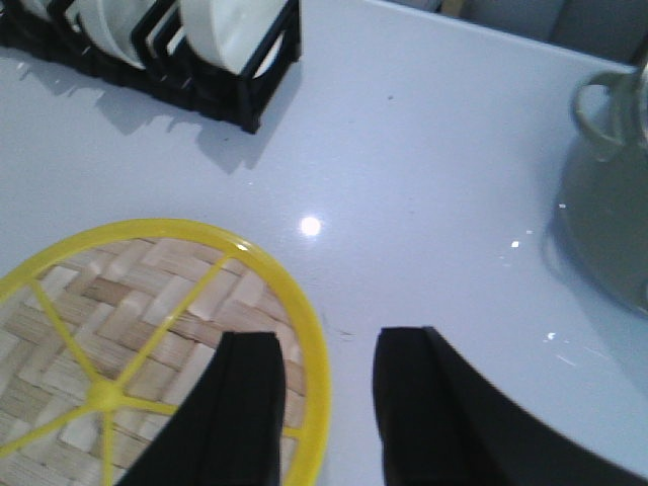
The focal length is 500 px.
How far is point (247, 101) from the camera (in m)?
0.461
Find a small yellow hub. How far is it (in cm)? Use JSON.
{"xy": [104, 395], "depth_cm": 24.0}
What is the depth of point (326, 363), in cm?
27.1
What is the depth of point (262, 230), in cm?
45.9
